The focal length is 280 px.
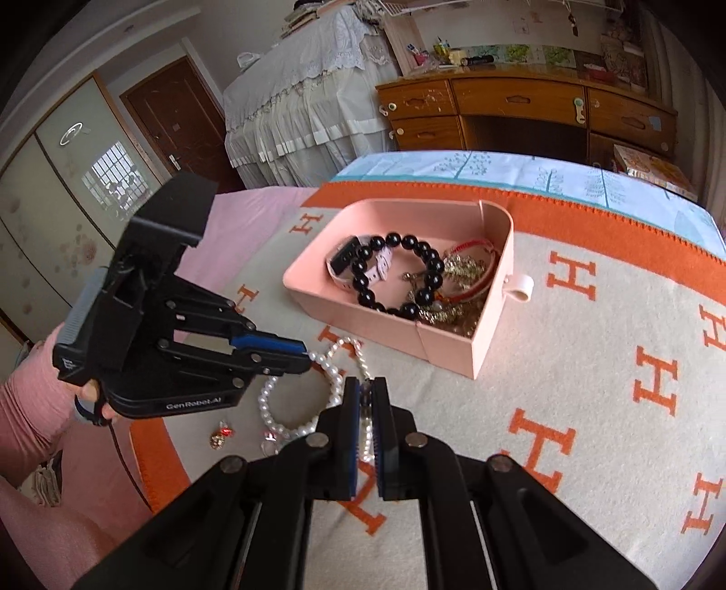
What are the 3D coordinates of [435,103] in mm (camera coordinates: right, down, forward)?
(276, -811, 822)

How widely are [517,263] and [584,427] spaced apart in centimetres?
14.7

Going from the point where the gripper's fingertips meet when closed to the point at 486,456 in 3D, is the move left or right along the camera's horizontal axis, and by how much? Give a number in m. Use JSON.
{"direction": "right", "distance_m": 0.072}

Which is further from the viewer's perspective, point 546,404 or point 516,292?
point 516,292

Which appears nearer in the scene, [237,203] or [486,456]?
[486,456]

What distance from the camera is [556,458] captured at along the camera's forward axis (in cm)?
11.9

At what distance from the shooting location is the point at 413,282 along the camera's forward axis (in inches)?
9.45

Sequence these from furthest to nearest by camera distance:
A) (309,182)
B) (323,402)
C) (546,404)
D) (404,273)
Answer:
(309,182)
(404,273)
(323,402)
(546,404)

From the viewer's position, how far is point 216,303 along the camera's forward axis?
190mm

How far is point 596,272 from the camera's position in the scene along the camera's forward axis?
175 mm

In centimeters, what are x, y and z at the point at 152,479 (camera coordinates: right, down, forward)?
(-25.1, 19.7, 21.1)

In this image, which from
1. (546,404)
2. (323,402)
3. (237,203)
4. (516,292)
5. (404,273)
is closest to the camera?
(546,404)

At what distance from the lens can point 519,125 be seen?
876 millimetres

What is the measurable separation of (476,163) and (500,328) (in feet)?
0.946

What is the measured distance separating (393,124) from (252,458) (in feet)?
4.217

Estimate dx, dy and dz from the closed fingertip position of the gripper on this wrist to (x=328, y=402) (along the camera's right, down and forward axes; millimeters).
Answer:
(-28, 32, 74)

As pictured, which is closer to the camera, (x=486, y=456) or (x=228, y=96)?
(x=486, y=456)

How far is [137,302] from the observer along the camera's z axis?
8.9 centimetres

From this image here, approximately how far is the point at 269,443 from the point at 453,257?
22.1cm

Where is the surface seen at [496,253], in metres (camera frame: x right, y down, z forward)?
(0.099, -0.044, 0.188)

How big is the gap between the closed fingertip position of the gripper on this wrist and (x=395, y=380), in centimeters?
7.0

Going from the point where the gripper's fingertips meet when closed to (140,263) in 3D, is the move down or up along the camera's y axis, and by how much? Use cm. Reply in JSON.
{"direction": "up", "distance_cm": 5.6}

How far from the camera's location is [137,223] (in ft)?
0.237

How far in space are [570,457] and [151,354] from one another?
0.250 m

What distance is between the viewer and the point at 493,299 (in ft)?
0.510

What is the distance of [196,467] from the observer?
20.5 centimetres

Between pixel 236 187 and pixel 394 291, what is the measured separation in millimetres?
3364
